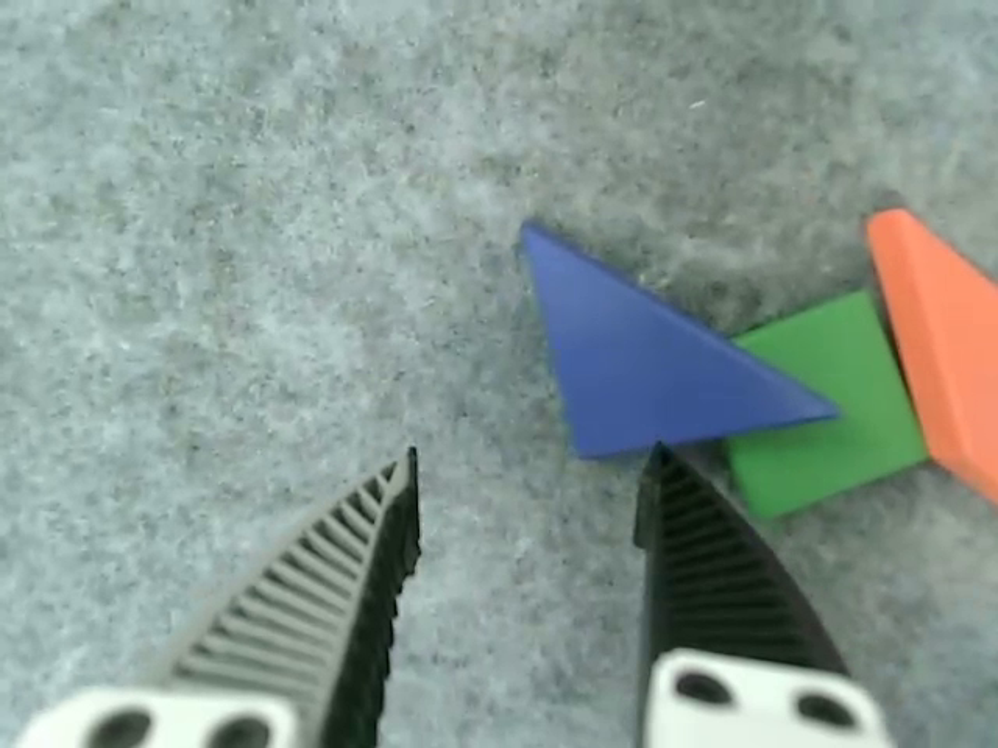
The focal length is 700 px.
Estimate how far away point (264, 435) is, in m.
0.15
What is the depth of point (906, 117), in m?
0.14
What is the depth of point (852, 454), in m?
0.14
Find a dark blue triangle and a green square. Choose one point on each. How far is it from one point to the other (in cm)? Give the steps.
Dark blue triangle: pixel (646, 374), depth ≈ 13.2 cm
Green square: pixel (833, 346), depth ≈ 13.6 cm
Gap across the image ≈ 3.7 cm
Depth gap = 13.6 - 13.2 = 0.4 cm
Straight-line distance = √(gap across the image² + depth gap²) = √(3.7² + 0.4²) = 3.7 cm
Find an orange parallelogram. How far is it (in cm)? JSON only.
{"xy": [941, 299], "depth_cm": 13.1}
